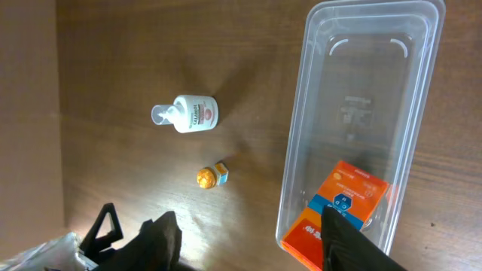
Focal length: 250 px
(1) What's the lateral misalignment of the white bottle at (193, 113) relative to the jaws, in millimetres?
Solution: It comes to 79 mm to the left.
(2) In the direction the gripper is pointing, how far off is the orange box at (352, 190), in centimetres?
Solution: 17.9 cm forward.
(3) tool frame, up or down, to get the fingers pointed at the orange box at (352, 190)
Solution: Go down.
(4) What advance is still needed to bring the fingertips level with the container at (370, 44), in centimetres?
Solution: 29.8 cm forward.
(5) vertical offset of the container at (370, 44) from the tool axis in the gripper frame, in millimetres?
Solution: Move the gripper 45 mm up.
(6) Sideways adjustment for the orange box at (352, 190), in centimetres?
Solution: Looks like 14.1 cm to the right.
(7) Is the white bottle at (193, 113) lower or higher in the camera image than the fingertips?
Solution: The white bottle at (193, 113) is higher in the camera image.
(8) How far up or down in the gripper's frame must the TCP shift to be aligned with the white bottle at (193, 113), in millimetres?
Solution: You'd move 66 mm down.
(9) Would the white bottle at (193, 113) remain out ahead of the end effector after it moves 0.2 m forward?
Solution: yes
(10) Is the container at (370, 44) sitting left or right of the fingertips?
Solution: Right, that's it.
